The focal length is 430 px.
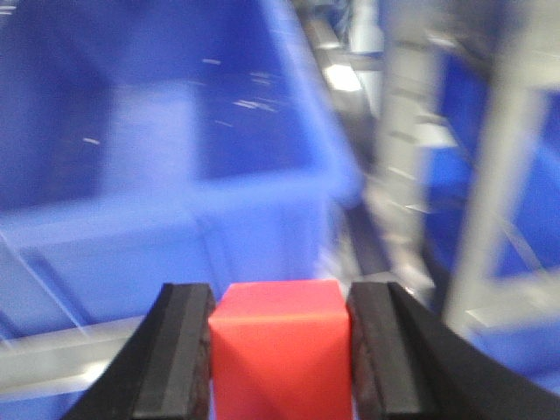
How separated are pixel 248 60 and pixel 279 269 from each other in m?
0.426

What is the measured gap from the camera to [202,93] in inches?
27.95

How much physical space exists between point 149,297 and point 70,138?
358 millimetres

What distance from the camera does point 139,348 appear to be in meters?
0.084

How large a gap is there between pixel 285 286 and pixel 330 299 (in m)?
0.015

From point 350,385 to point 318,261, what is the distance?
0.957 feet

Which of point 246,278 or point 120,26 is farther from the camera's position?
point 120,26

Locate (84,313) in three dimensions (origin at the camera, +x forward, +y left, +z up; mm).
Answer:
(398, 178, -107)

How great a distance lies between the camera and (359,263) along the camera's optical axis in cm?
51.1

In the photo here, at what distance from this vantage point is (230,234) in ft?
1.085

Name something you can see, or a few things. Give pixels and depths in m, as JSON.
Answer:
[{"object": "red block", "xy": [279, 350], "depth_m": 0.099}, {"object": "big blue bin", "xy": [167, 149], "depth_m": 0.619}]

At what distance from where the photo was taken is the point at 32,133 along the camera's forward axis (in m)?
0.582

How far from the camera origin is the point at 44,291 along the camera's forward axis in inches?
14.45

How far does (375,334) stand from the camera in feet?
0.292

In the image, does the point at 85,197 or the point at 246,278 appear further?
the point at 85,197

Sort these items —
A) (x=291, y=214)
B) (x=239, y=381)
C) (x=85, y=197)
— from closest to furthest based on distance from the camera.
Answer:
(x=239, y=381)
(x=291, y=214)
(x=85, y=197)

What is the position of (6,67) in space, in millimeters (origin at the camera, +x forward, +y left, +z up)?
(506, 317, 149)

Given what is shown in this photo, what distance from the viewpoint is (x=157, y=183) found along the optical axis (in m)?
0.574
